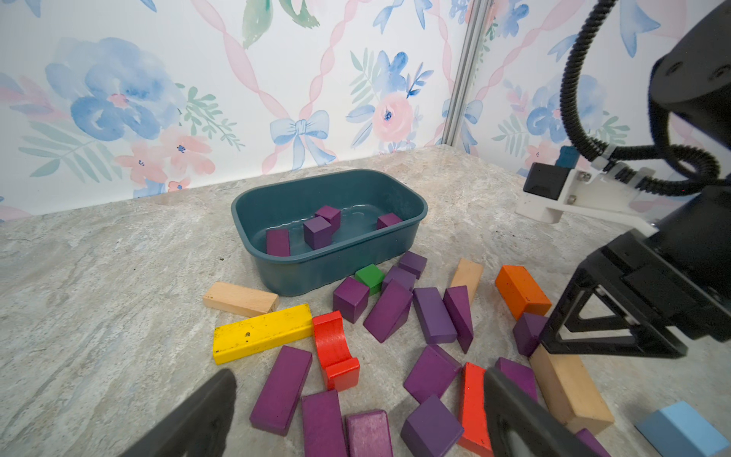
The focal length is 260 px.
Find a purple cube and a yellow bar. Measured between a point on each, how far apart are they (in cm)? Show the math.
Purple cube: at (272, 413), depth ≈ 19.3 cm
Yellow bar: at (242, 338), depth ≈ 23.7 cm
Gap in the image plane ≈ 5.6 cm
Depth gap = 23.7 − 19.3 = 4.4 cm
Distance = √(gap in the image plane² + depth gap²) = √(5.6² + 4.4²) = 7.1 cm
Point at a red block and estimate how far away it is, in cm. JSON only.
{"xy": [341, 365], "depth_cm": 21.1}
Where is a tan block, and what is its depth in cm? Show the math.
Location: (247, 302)
Edge pixels: (206, 293), (274, 308)
Size in the image = √((274 − 206)² + (308 − 293)²) = 70 px
Real size ≈ 7.7 cm
Depth = focal length × real size / size in the image = 260 × 7.7 / 70 = 28.6 cm
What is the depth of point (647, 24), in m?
0.46
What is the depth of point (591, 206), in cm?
19.4
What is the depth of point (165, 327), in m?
0.26
